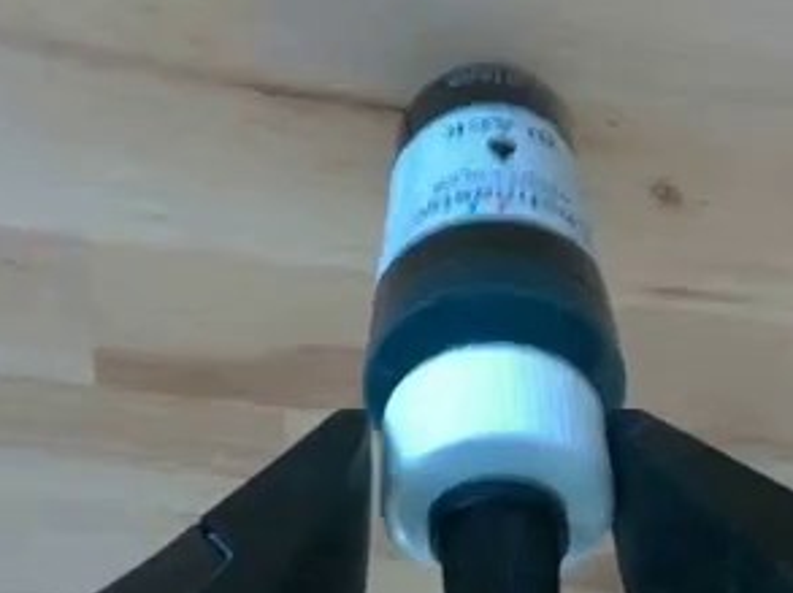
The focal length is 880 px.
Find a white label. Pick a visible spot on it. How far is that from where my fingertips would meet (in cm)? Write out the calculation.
Where the fingertips would meet: at (509, 460), depth: about 10.9 cm
White label: at (485, 166), depth: about 12.9 cm
Forward = object depth - fingertip depth = 12.9 - 10.9 = 2.0 cm
Right of the fingertips: about -0.1 cm
Down from the fingertips: about -4.0 cm
Total distance = sqrt(forward^2 + right^2 + down^2) = sqrt(2.0^2 + (-0.1)^2 + (-4.0)^2) = 4.5 cm
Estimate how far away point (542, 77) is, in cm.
16.5
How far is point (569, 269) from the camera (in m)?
0.11
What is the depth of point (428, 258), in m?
0.11
